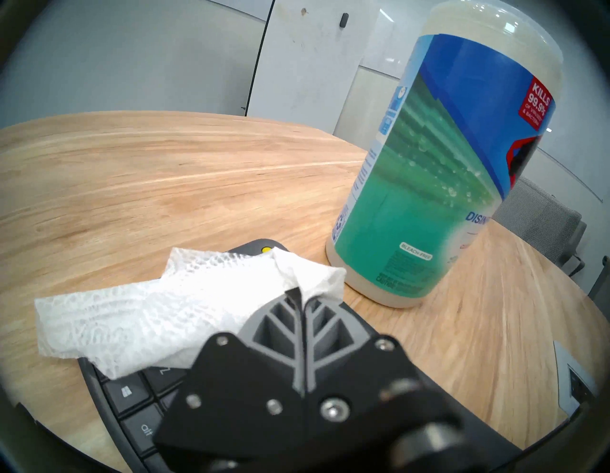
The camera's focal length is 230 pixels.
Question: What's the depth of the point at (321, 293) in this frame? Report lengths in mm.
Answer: 111 mm.

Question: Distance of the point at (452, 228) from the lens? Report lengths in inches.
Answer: 5.5 in.

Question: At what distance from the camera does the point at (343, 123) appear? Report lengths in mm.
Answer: 2608 mm.

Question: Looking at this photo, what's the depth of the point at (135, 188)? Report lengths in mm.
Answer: 209 mm.

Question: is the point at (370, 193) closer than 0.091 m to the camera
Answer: No.

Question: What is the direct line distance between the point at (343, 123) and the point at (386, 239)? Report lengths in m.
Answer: 2.780 m.

